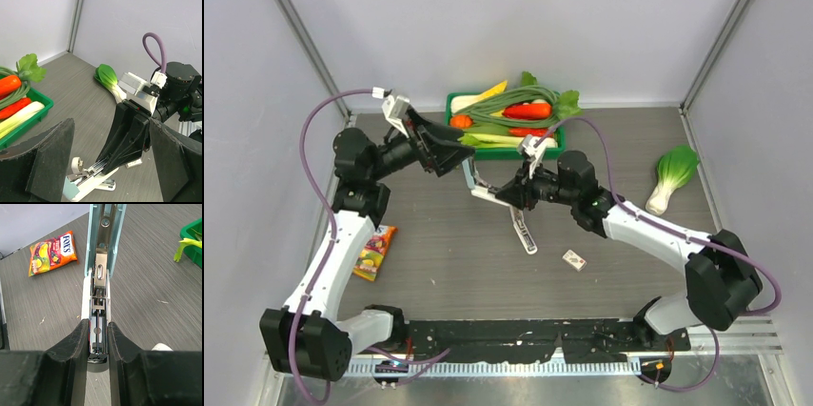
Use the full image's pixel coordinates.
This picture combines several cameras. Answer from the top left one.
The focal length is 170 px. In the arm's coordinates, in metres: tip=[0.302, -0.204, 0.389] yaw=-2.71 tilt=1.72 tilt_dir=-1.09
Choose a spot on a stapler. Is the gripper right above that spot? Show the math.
Stapler: pixel (87, 183)
Going straight down, the gripper lands at: (80, 189)
Error right in the picture ≈ 0.010 m
Error up in the picture ≈ 0.011 m
Picture right, in the arm's axes = (cos(yaw), sin(yaw)) = (cos(-2.71), sin(-2.71)) = (-0.908, -0.418)
Picture up, in the arm's axes = (-sin(yaw), cos(yaw)) = (0.418, -0.908)
Move = error right × picture right + error up × picture up = 0.010 × (-0.908, -0.418) + 0.011 × (0.418, -0.908) = (-0.004, -0.014) m
New position = tip + move = (0.302, -0.204) + (-0.004, -0.014) = (0.298, -0.218) m
Length of the move = √((-0.004)² + (-0.014)²) = 0.015 m
Lined up (within 0.02 m)? 0.015 < 0.02, so yes
